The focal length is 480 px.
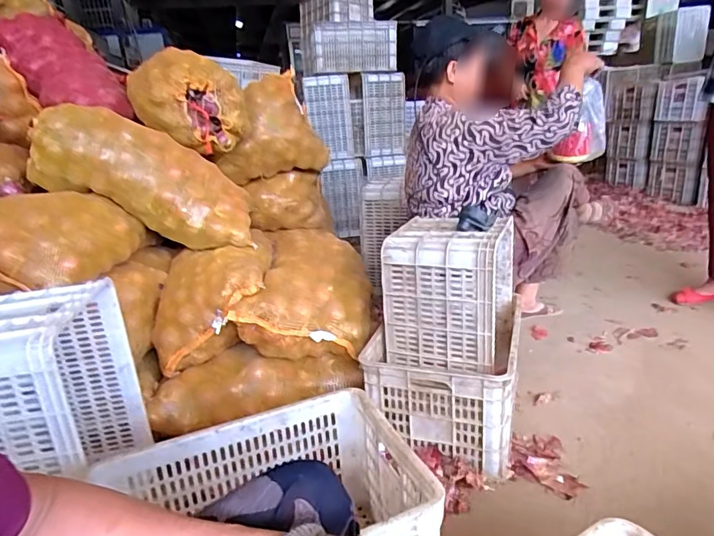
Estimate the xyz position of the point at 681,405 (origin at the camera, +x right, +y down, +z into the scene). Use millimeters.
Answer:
(884, 373, 1315)

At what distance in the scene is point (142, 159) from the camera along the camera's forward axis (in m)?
1.452

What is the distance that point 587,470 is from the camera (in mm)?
1118

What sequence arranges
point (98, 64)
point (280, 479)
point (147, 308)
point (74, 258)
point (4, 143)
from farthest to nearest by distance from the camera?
1. point (98, 64)
2. point (4, 143)
3. point (147, 308)
4. point (74, 258)
5. point (280, 479)

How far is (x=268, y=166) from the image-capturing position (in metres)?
1.847

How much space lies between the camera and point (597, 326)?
5.790 feet

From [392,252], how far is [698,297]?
1427 mm

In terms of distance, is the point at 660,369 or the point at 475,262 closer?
the point at 475,262

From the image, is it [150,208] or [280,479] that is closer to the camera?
[280,479]

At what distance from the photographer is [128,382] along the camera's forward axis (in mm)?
1179

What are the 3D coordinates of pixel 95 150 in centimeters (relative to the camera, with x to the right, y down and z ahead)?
(-76.9, -34.6, 142.0)

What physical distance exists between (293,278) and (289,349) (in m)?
0.203

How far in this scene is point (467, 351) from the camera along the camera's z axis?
1177 millimetres

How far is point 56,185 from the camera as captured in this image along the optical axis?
57.77 inches

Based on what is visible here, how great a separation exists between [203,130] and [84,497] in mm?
1340

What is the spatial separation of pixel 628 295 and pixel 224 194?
5.479 feet

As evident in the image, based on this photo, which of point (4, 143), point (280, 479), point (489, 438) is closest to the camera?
point (280, 479)

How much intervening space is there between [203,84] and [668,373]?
1698 mm

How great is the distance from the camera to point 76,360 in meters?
1.140

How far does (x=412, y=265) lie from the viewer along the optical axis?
1.179 metres

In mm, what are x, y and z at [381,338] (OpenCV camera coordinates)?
(65, 185, 1278)

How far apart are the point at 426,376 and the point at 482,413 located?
0.142 meters

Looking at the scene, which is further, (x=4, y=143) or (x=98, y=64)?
(x=98, y=64)
